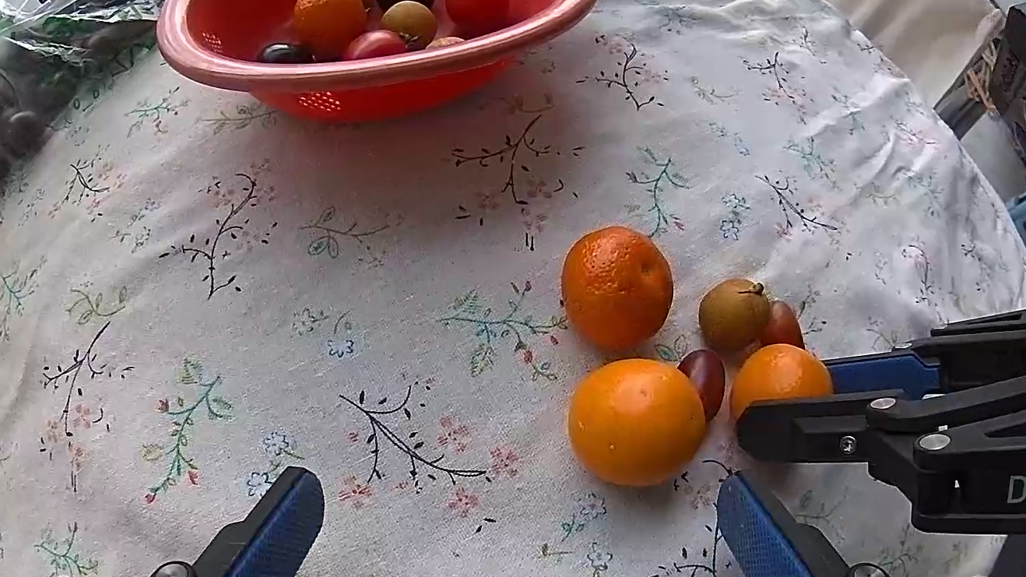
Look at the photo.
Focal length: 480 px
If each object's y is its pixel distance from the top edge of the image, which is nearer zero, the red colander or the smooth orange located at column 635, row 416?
the red colander

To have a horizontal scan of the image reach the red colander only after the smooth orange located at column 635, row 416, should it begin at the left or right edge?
right

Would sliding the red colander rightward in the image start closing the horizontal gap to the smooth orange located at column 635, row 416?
yes

